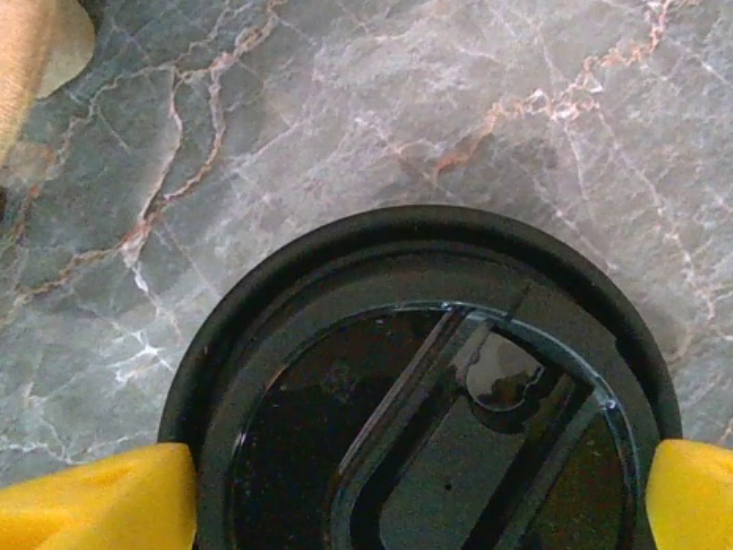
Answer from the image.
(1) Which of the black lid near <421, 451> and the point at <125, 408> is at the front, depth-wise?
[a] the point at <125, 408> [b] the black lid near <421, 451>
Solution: [b]
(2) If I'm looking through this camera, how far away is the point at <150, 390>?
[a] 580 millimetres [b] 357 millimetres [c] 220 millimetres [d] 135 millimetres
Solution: [d]
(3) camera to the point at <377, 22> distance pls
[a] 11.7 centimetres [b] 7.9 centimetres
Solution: [a]
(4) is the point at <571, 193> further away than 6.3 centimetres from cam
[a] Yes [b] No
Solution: [a]
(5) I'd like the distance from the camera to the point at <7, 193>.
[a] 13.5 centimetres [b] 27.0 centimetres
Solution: [a]
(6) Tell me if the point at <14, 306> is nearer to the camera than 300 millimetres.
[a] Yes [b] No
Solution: [a]
